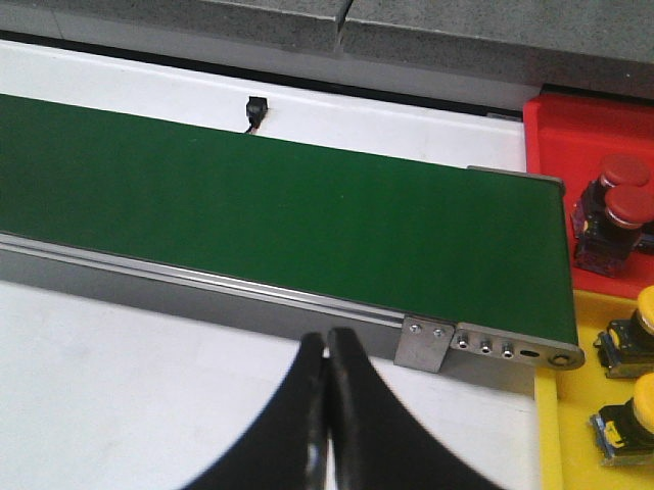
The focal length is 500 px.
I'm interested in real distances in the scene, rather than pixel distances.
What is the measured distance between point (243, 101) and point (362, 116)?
139mm

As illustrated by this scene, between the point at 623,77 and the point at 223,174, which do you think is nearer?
the point at 223,174

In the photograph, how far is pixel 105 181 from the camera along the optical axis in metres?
0.404

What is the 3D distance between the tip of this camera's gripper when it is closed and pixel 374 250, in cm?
25.0

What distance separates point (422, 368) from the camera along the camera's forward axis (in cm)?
37.5

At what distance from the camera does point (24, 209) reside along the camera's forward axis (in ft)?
1.258

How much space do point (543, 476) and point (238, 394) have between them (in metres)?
0.205

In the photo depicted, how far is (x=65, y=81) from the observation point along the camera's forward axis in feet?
1.996

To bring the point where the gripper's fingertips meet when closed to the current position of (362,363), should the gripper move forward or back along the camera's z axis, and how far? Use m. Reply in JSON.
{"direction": "back", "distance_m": 0.022}

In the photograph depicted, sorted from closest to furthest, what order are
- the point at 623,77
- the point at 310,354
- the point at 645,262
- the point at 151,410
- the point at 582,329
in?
1. the point at 310,354
2. the point at 151,410
3. the point at 582,329
4. the point at 645,262
5. the point at 623,77

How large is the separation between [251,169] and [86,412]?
216 mm

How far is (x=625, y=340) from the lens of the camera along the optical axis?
35.1 centimetres

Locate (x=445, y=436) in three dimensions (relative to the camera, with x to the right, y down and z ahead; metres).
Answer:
(0.083, 0.140, 0.349)

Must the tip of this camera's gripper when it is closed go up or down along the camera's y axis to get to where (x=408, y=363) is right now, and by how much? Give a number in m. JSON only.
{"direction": "down", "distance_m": 0.065}

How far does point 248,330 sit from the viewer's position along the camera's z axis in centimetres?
39.8

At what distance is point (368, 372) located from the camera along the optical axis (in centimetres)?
9.2

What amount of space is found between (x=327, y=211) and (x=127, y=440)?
21.2 centimetres

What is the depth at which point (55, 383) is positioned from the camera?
36.9 cm

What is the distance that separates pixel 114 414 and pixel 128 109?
13.98 inches

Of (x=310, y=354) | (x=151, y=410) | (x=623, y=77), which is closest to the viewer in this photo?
(x=310, y=354)

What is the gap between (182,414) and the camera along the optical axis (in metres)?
0.356

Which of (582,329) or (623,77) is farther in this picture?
(623,77)

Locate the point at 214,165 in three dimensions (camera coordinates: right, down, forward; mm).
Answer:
(-91, -56, 416)

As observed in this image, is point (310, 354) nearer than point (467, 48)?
Yes

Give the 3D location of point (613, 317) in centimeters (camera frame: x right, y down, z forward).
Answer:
(22.4, 6.6, 39.3)

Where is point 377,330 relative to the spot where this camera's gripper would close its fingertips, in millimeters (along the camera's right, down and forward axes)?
(35, 37, 238)

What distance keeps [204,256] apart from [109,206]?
0.301 ft
